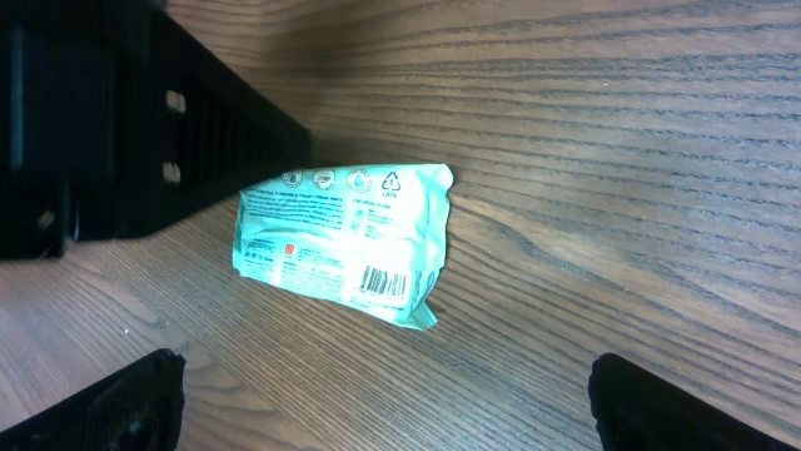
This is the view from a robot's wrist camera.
the green packet left-right offset = left 0.030 metres
depth of the green packet = 0.213 metres
the barcode label fingertip range = 0.111 metres
